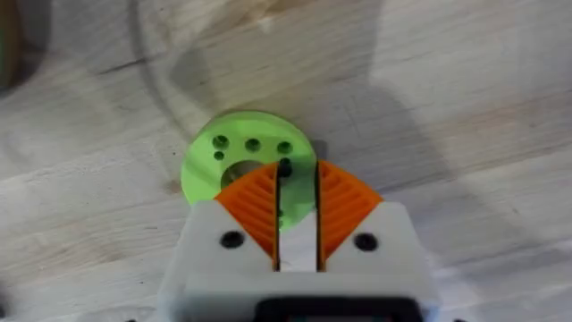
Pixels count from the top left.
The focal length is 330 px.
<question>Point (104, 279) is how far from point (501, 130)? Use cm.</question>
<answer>Best guess: 32.4 centimeters.</answer>
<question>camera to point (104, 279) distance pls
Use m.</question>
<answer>Point (104, 279) sits about 0.274 meters away.</answer>
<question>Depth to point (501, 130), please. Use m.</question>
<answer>Depth: 0.213 meters.</answer>
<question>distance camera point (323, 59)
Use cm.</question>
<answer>I'd say 19.1 centimeters.</answer>
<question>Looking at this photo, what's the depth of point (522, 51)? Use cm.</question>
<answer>The depth is 19.0 centimeters.</answer>
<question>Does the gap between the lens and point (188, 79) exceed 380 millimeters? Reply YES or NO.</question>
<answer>NO</answer>
